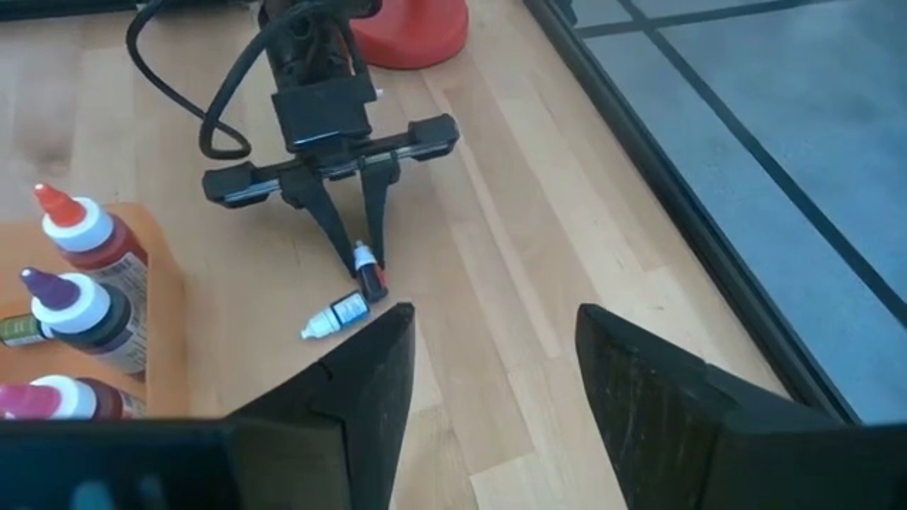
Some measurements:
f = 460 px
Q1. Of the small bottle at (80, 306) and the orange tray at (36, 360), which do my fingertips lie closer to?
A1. The small bottle

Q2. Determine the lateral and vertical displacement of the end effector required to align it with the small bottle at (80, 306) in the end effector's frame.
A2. 19.3 cm left, 4.6 cm down

